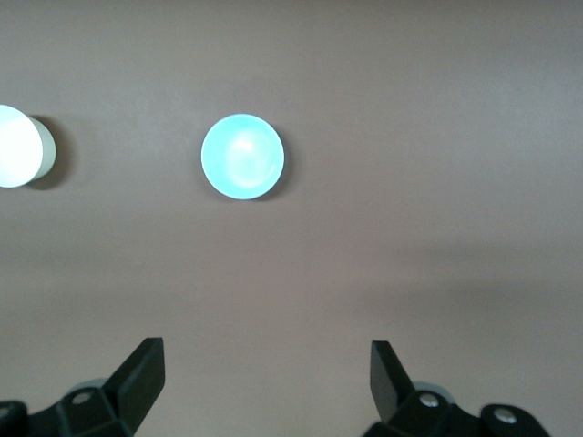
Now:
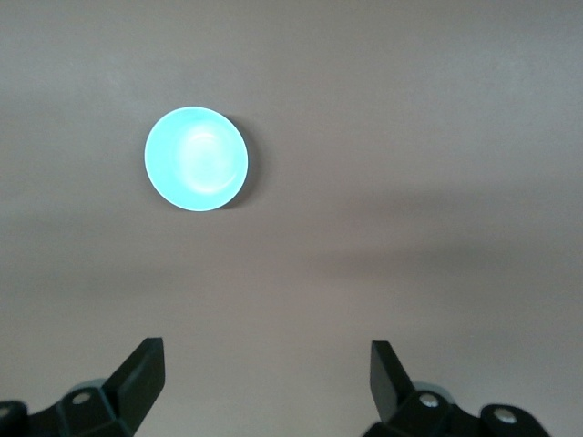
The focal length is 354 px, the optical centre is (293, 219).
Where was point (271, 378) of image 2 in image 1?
[293, 354]
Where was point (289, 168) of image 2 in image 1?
[316, 168]
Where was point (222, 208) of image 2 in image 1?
[260, 198]
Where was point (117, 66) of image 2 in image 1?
[183, 84]
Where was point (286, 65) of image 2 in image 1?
[317, 85]
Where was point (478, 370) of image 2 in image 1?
[480, 355]
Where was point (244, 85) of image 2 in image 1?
[282, 100]
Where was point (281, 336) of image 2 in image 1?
[303, 315]
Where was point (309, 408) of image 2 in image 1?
[326, 385]
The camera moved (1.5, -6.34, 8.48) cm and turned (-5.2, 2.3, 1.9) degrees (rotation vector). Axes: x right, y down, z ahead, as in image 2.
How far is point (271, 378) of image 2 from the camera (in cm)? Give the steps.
In image 1: (293, 354)
Lens distortion: small
With the camera's turn undone = (293, 354) rotated by (5.2, -2.3, -1.9) degrees = (283, 319)
Disparity in y = 319 - 378 = -59 px
Pixels from centre = 319 - 219 = 100 px
Depth = (focal length × move down - pixels from centre × move ahead) / disparity = (354 × (-6.34) - 100 × 8.48) / (-59) = (-2244.36 - 848) / (-59) = -3092.36 / (-59) = 52.4 cm
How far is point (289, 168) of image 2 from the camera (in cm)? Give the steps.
In image 1: (316, 168)
Lens distortion: small
With the camera's turn undone = (316, 168) rotated by (5.2, -2.3, -1.9) degrees = (300, 134)
Disparity in y = 134 - 168 = -34 px
Pixels from centre = 134 - 219 = -85 px
Depth = (focal length × move down - pixels from centre × move ahead) / disparity = (354 × (-6.34) - (-85) × 8.48) / (-34) = (-2244.36 - (-720.8)) / (-34) = -1523.56 / (-34) = 44.8 cm
